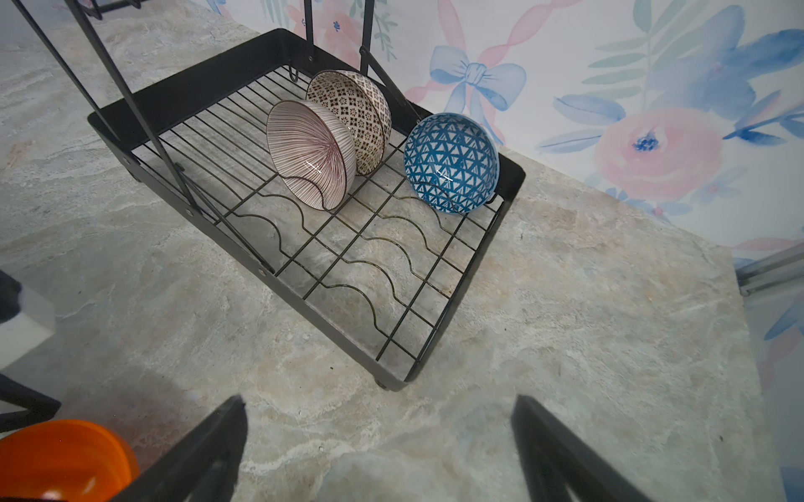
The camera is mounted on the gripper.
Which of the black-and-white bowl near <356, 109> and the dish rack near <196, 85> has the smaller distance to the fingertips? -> black-and-white bowl
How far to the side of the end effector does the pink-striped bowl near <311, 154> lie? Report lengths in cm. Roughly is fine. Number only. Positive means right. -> -8
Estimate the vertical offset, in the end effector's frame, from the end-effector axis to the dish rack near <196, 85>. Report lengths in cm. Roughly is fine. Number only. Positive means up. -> 10
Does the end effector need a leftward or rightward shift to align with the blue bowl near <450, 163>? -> right
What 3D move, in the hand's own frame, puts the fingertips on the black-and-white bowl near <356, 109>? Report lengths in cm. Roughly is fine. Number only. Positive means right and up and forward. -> (-2, 8, 28)
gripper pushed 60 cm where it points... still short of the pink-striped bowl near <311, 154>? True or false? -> False.
